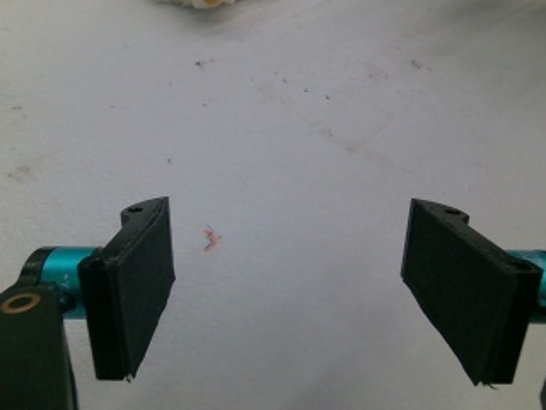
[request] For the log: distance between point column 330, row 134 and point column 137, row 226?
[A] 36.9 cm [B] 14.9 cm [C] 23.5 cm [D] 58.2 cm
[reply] [B]
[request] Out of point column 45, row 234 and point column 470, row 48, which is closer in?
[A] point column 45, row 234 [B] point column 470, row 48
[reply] [A]
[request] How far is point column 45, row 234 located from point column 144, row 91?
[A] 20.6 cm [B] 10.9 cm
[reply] [B]
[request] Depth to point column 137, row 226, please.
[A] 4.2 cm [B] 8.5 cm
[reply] [B]
